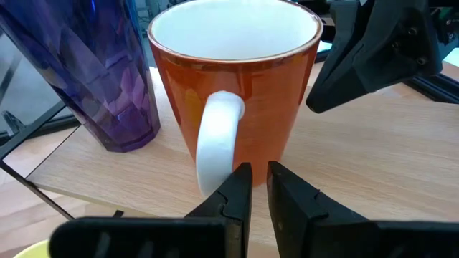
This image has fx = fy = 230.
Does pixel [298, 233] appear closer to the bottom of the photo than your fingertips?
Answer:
Yes.
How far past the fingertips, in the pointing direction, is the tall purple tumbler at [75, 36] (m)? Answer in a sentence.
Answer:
The gripper's remaining advance to be level with the tall purple tumbler at [75, 36] is 0.051 m.
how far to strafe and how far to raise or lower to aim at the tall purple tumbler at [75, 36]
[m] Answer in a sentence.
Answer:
Lining up the fingers on the tall purple tumbler at [75, 36] means moving them 0.103 m to the left and 0.062 m up.
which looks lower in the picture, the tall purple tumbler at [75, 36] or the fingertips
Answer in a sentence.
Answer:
In the picture, the fingertips appear lower than the tall purple tumbler at [75, 36].
